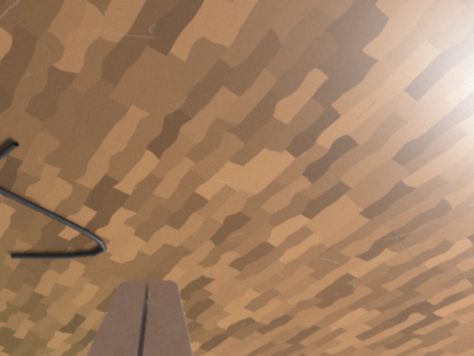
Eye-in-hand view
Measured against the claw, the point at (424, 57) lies right.
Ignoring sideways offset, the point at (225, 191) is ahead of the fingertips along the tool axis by 5.4in.
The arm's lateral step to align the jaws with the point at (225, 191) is 1.1in right.
